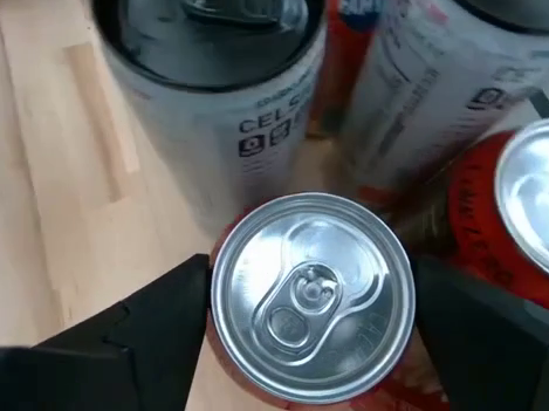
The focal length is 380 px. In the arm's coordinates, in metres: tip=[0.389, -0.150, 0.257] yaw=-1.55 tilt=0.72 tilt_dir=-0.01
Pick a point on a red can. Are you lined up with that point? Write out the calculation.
Red can: pixel (309, 296)
Going straight down, the gripper lands at: (313, 266)
Gap right in the picture: about -0.002 m
Gap up in the picture: about -0.010 m
Picture right, in the arm's axes = (cos(yaw), sin(yaw)) = (cos(-1.55), sin(-1.55)) = (0.021, -1.000)
Picture up, in the arm's axes = (-sin(yaw), cos(yaw)) = (1.000, 0.021)
Move = gap right * picture right + gap up * picture up = -0.002 * (0.021, -1.000) + (-0.010) * (1.000, 0.021) = (-0.010, 0.002) m
New position = tip + move = (0.389, -0.150) + (-0.010, 0.002) = (0.379, -0.148) m
Length of the move = sqrt((-0.010)^2 + 0.002^2) = 0.010 m
Lined up (within 0.02 m)? 0.010 < 0.02, so yes
